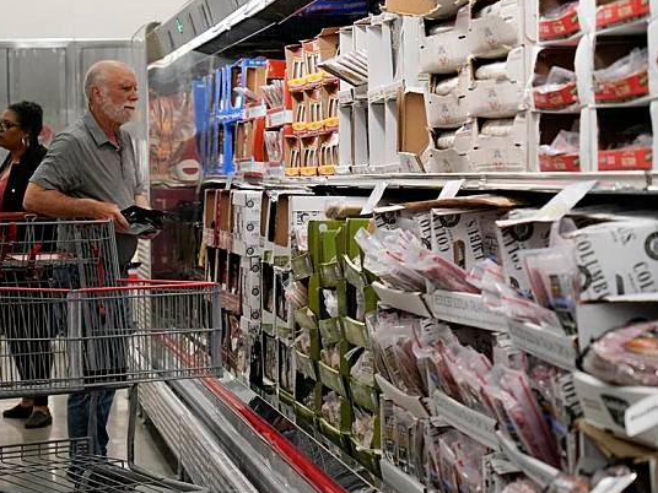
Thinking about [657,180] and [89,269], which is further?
[89,269]

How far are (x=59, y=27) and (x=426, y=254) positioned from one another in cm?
962

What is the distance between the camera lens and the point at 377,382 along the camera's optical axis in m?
3.20

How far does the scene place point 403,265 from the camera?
280 centimetres

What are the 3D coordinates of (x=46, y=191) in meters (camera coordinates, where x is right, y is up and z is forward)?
(-1.13, 0.22, 5.16)

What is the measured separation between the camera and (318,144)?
495 cm

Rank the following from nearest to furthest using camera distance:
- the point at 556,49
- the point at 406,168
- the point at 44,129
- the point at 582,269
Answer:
1. the point at 582,269
2. the point at 556,49
3. the point at 406,168
4. the point at 44,129

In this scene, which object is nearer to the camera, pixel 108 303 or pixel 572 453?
pixel 572 453

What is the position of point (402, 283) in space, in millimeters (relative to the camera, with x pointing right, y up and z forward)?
(163, -84, 2895)

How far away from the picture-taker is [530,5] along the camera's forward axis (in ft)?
8.63

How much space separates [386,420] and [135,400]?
1524mm

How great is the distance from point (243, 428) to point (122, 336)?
763 millimetres

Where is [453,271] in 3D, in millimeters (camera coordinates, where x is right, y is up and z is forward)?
(254, -51, 2649)

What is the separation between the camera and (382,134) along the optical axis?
12.9 feet

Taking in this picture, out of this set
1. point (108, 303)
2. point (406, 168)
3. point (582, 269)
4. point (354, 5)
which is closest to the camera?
point (582, 269)

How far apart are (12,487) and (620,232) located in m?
3.07

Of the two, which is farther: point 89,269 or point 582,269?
point 89,269

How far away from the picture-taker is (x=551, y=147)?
2531 mm

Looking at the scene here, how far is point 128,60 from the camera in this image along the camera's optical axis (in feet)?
39.0

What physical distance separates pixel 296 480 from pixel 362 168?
1.00 meters

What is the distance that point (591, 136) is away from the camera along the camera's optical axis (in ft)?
7.69

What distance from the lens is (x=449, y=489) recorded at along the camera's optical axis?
267 centimetres

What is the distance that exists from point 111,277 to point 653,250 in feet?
10.4
